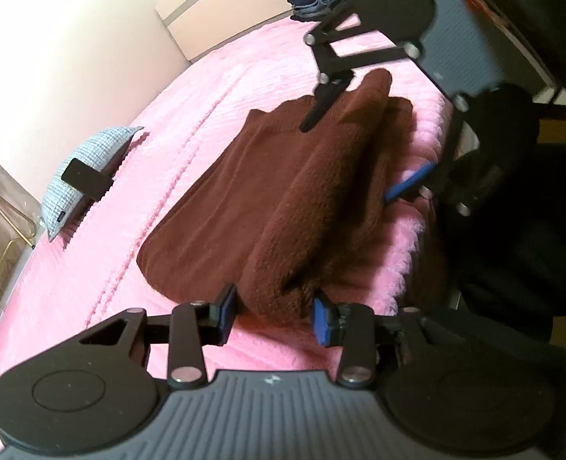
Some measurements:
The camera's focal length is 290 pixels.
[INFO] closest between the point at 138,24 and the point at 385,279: point at 385,279
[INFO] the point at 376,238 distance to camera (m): 0.194
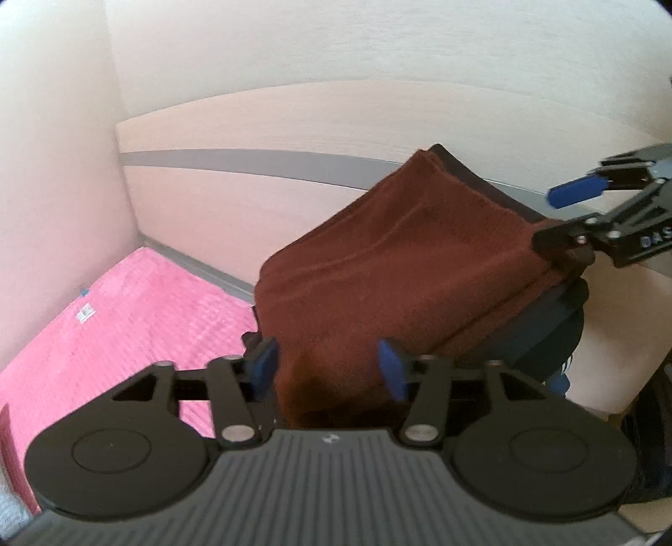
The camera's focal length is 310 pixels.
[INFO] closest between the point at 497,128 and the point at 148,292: point at 497,128
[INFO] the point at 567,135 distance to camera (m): 0.278
